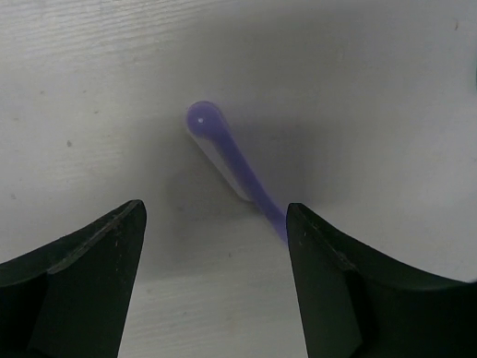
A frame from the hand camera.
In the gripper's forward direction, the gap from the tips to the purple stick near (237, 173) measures 1.1 in.
